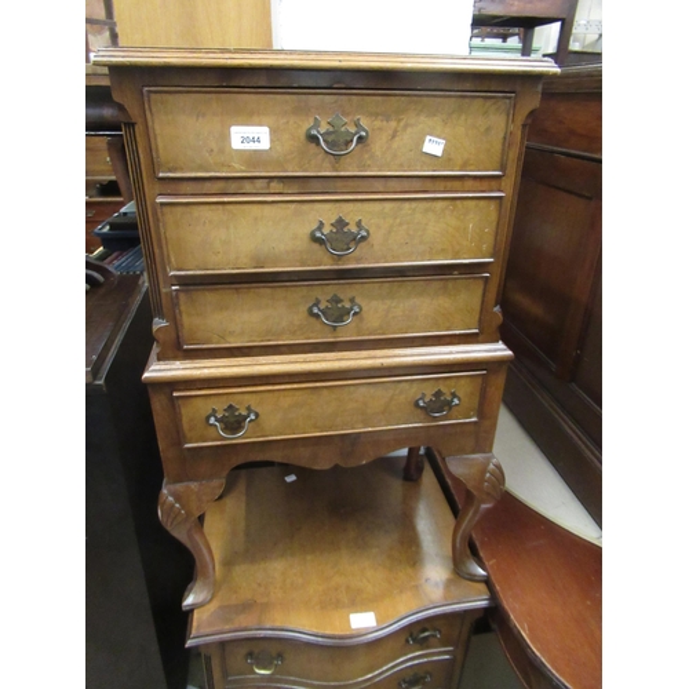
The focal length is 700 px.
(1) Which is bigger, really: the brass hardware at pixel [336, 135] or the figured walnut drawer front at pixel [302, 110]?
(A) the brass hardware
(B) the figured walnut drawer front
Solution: B
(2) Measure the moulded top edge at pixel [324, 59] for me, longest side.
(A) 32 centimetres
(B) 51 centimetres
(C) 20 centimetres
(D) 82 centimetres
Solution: B
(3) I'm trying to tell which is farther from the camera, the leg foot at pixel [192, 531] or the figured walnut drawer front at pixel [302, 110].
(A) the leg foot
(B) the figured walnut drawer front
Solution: A
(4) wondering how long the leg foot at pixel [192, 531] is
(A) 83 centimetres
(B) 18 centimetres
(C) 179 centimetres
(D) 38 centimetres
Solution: B
